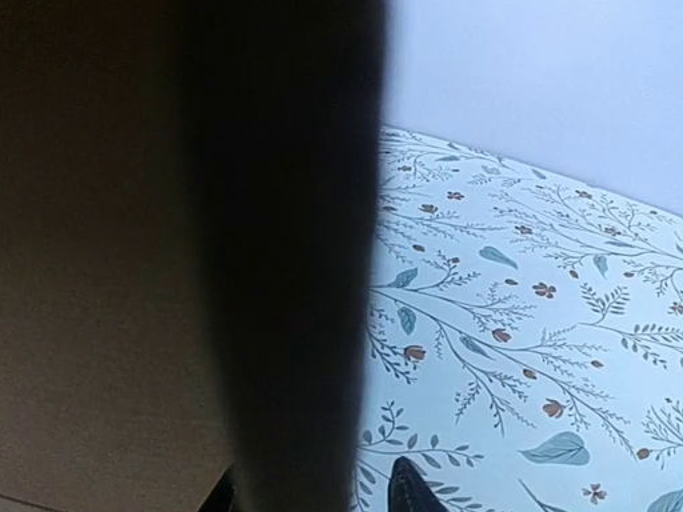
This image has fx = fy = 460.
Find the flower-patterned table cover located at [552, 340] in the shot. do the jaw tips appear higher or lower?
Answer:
lower
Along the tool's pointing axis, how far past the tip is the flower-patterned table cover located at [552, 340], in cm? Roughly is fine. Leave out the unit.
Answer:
12
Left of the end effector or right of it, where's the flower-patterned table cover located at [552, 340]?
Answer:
right
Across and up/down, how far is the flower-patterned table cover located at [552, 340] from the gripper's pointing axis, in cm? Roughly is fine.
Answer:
14 to the right; 6 down
